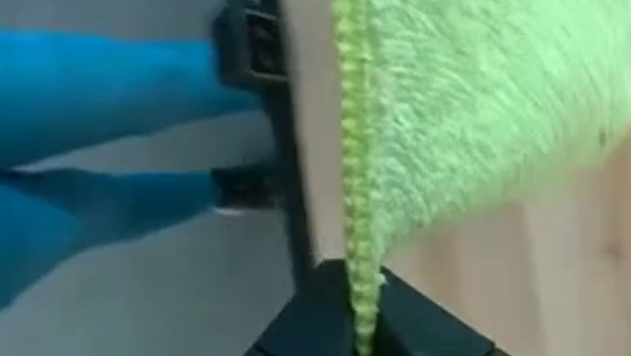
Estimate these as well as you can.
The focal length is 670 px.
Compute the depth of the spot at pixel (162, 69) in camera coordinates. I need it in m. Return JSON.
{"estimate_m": 1.011}

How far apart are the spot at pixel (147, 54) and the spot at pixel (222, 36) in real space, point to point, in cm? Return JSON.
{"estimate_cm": 63.0}

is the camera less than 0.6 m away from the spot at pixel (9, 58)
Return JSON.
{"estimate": false}

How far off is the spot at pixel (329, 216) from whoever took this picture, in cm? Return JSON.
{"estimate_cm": 44.3}

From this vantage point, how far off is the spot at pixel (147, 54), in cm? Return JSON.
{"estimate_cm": 101.1}

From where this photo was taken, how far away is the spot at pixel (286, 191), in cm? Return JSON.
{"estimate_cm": 45.8}

